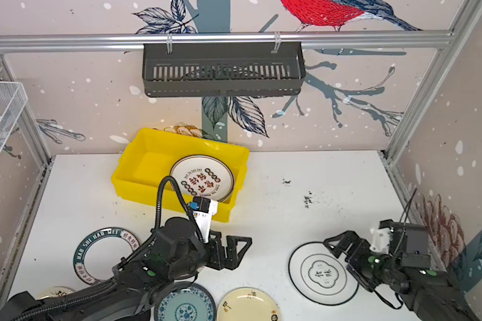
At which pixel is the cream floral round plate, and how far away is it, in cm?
(249, 317), 87.5 cm
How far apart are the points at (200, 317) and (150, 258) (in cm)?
29.6
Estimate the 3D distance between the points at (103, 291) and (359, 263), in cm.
53.0
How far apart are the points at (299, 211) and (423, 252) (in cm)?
45.8
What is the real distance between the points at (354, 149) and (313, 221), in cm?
35.8
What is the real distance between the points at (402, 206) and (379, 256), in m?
0.459
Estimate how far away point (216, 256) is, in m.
0.730
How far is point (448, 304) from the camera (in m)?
0.545
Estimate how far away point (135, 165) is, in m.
1.201
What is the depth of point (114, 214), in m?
1.116
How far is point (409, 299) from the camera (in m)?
0.604
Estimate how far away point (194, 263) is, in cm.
71.9
